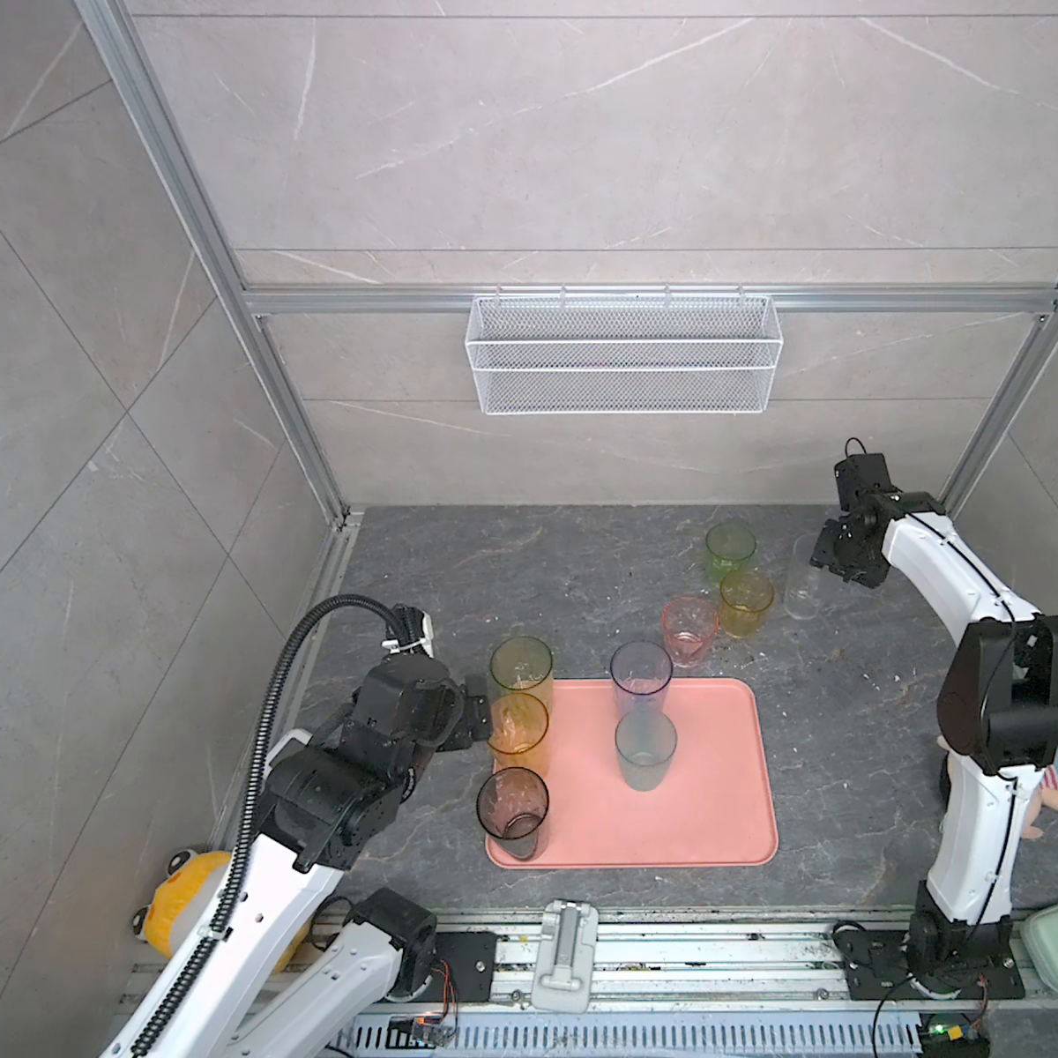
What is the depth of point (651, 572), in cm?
113.9
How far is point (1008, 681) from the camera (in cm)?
54.6
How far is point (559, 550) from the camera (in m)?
1.172
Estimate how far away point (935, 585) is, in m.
0.637
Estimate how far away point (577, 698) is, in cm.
97.9
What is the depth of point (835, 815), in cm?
86.7
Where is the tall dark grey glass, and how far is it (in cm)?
(512, 812), 83.4 cm
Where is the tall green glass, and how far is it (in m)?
(513, 662), 0.875 m
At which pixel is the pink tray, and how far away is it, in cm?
(717, 805), 90.2 cm
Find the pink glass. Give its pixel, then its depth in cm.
(689, 629), 104.4 cm
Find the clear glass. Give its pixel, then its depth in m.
(803, 592), 1.017 m
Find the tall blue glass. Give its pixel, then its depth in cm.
(634, 664), 85.3 cm
